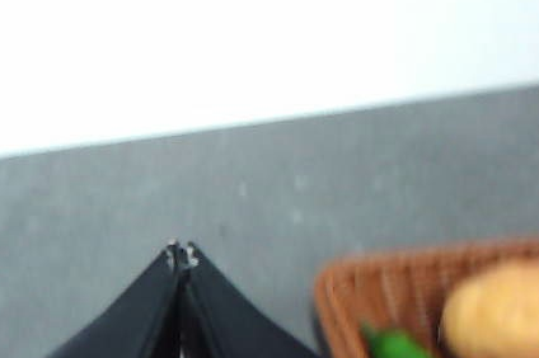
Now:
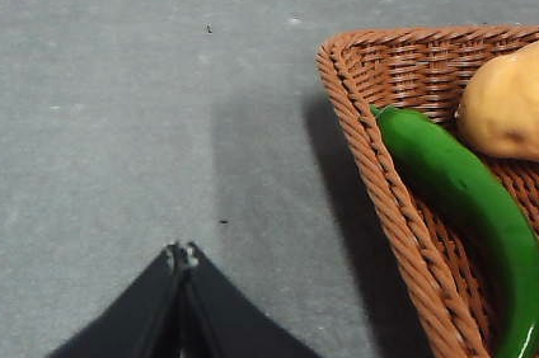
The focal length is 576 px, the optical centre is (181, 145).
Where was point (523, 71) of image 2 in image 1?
[486, 298]
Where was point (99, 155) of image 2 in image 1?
out of view
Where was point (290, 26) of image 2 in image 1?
[293, 222]
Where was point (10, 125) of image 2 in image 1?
hidden
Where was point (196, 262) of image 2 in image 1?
on the gripper
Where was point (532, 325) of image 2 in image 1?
out of view
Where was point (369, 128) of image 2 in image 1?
out of view
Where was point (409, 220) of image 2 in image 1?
out of view
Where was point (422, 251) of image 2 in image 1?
out of view
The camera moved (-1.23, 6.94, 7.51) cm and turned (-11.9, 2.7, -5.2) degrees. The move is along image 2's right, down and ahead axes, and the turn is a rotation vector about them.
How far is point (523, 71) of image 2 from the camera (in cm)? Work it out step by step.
Match in image 1: (486, 298)
Lens distortion: small
With the camera's turn undone = (486, 298) rotated by (11.9, -2.7, 5.2) degrees = (433, 197)
Shift in y = 197 - 71 = 126 px
Pixels from centre = 197 - 145 = 52 px
Depth = (focal length * move down - pixels from centre * move ahead) / shift = (576 * 6.94 - 52 * 7.51) / 126 = (3997.44 - 390.52) / 126 = 3606.92 / 126 = 28.6 cm
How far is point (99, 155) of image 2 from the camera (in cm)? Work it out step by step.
Match in image 1: out of view, so can't triangulate
Depth ~ 35.5 cm
